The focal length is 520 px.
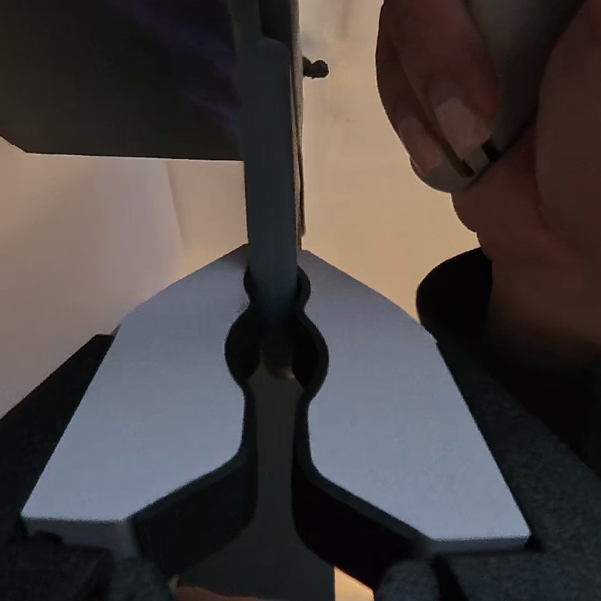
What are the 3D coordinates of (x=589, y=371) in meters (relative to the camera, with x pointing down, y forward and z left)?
(0.019, 0.146, -0.078)

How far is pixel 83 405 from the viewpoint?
0.08 metres

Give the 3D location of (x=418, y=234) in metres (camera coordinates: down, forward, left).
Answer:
(-0.118, 0.930, -0.204)

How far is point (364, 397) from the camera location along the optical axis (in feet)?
0.27

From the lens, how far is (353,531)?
0.07 m

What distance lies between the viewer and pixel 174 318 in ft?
0.32

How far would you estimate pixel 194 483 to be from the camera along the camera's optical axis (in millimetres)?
68

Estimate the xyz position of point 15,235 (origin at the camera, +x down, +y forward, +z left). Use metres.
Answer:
(-0.052, 0.401, 0.227)

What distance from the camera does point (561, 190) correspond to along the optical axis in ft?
0.41

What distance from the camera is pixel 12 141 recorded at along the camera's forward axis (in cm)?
38.4

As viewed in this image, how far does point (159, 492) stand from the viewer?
6.6 centimetres

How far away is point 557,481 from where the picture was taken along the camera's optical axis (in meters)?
0.07
